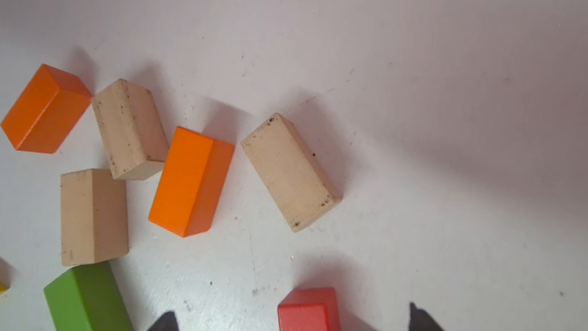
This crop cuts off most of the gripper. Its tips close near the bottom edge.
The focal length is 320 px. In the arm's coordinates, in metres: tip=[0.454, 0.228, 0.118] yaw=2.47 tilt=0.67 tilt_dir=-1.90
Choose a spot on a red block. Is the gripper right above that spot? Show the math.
Red block: pixel (306, 311)
Where the gripper would land: (343, 264)
Offset right in the image ≈ -0.016 m
Offset up in the image ≈ -0.019 m
Image right, in the arm's axes = (cos(yaw), sin(yaw)) = (cos(2.47), sin(2.47)) = (-0.783, 0.622)
Image up, in the arm's axes = (-sin(yaw), cos(yaw)) = (-0.622, -0.783)
Move = offset right · image right + offset up · image up = -0.016 · (-0.783, 0.622) + (-0.019) · (-0.622, -0.783) = (0.024, 0.005) m
Goal = tip + move = (0.454, 0.228) + (0.024, 0.005) = (0.478, 0.233) m
Distance to move = √(0.024² + 0.005²) = 0.025 m
Lined up (within 0.02 m)? 0.025 ≥ 0.02, so no
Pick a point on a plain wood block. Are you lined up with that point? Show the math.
Plain wood block: pixel (284, 163)
Where the gripper would land: (343, 264)
Offset right in the image ≈ -0.029 m
Offset up in the image ≈ 0.056 m
Image right, in the arm's axes = (cos(yaw), sin(yaw)) = (cos(2.47), sin(2.47)) = (-0.783, 0.622)
Image up, in the arm's axes = (-sin(yaw), cos(yaw)) = (-0.622, -0.783)
Move = offset right · image right + offset up · image up = -0.029 · (-0.783, 0.622) + 0.056 · (-0.622, -0.783) = (-0.012, -0.062) m
Goal = tip + move = (0.454, 0.228) + (-0.012, -0.062) = (0.442, 0.166) m
Distance to move = √((-0.012)² + (-0.062)²) = 0.063 m
Lined up (within 0.02 m)? 0.063 ≥ 0.02, so no
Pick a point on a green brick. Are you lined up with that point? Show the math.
Green brick: pixel (90, 318)
Where the gripper would land: (343, 264)
Offset right in the image ≈ -0.168 m
Offset up in the image ≈ -0.038 m
Image right, in the arm's axes = (cos(yaw), sin(yaw)) = (cos(2.47), sin(2.47)) = (-0.783, 0.622)
Image up, in the arm's axes = (-sin(yaw), cos(yaw)) = (-0.622, -0.783)
Move = offset right · image right + offset up · image up = -0.168 · (-0.783, 0.622) + (-0.038) · (-0.622, -0.783) = (0.155, -0.075) m
Goal = tip + move = (0.454, 0.228) + (0.155, -0.075) = (0.609, 0.153) m
Distance to move = √(0.155² + (-0.075)²) = 0.172 m
Lined up (within 0.02 m)? 0.172 ≥ 0.02, so no
